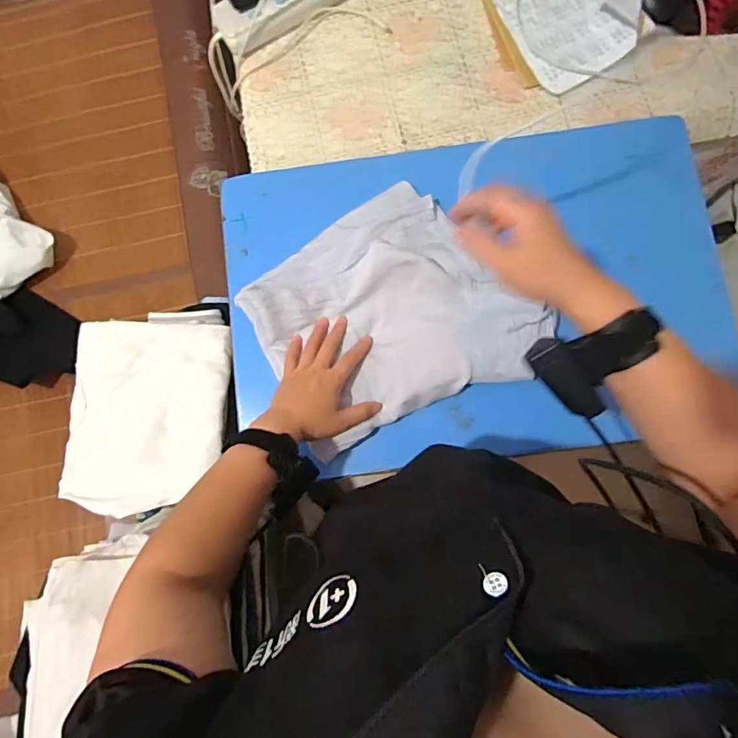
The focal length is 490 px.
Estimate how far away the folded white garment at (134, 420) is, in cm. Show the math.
Endpoints: (131, 321), (131, 516)
True span ≈ 29.9 cm
Span in pixels = 516 - 321 = 195 px
Distance from the camera = focal length × true span / span in pixels = 490 × 29.9 / 195 = 75.1 cm
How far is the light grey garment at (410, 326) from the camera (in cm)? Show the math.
Endpoints: (309, 446), (554, 323)
True span ≈ 32.1 cm
Span in pixels = √((554 - 309)² + (446 - 323)²) = 274 px
Distance from the camera = focal length × true span / span in pixels = 490 × 32.1 / 274 = 57.4 cm
